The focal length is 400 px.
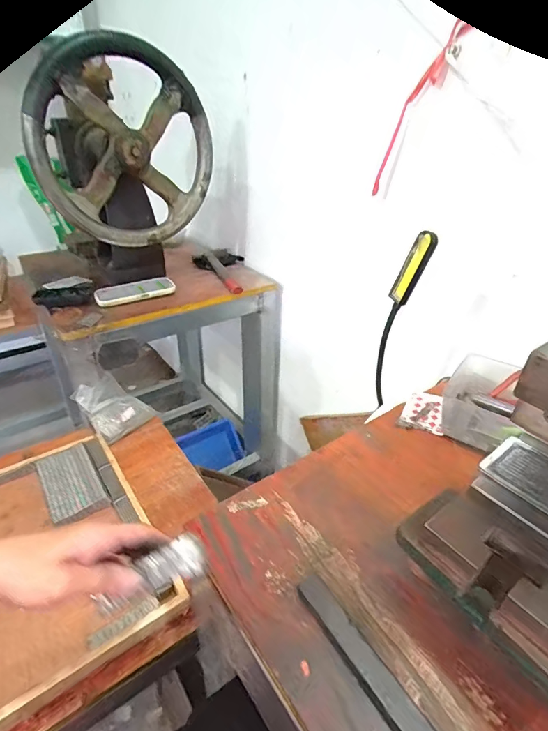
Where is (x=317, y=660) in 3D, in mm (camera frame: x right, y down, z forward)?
(33, 221, 298)

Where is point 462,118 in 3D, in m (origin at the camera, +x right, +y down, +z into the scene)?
(0.256, -0.335, 0.539)

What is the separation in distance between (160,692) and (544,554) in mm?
923

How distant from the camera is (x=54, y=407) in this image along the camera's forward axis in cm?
145.2

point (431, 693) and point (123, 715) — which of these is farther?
point (123, 715)

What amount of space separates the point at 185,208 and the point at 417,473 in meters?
0.73

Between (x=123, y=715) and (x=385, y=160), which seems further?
(x=123, y=715)

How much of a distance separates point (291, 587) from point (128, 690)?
330mm

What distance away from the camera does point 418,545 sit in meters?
0.29

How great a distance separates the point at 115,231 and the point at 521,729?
3.098ft

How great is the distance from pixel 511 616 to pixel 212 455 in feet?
3.82

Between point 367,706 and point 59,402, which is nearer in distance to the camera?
point 367,706

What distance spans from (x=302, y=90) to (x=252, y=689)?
36.98 inches

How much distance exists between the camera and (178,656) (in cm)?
53.9

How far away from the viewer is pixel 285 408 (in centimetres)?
121.2

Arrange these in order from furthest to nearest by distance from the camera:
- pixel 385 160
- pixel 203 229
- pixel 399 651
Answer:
pixel 203 229 > pixel 385 160 > pixel 399 651

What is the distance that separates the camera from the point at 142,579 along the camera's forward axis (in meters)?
0.30

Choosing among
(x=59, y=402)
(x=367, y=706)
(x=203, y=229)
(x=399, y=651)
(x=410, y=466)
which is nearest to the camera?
(x=367, y=706)

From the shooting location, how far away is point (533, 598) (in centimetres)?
24.3

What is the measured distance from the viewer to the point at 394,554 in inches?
14.80

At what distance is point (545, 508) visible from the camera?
28.4cm

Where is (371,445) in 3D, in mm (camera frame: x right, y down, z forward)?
(121, 100, 495)

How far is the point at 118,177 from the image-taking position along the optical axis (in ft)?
2.60
